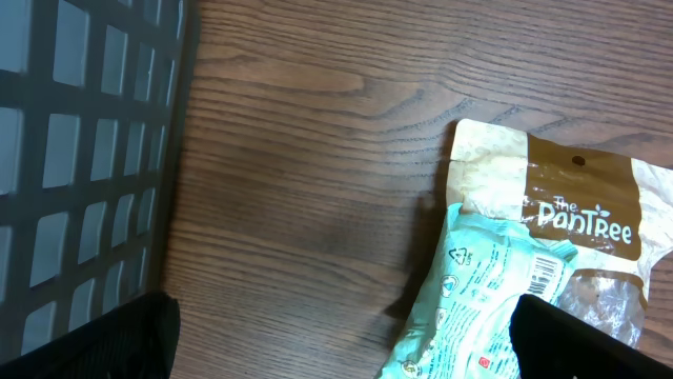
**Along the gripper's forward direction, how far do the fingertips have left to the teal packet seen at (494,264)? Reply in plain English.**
7.3 centimeters ahead.

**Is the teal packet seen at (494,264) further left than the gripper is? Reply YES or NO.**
NO

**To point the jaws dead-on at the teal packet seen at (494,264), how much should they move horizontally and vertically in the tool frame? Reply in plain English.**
Move the gripper 8.3 centimeters to the right and 4.2 centimeters down.

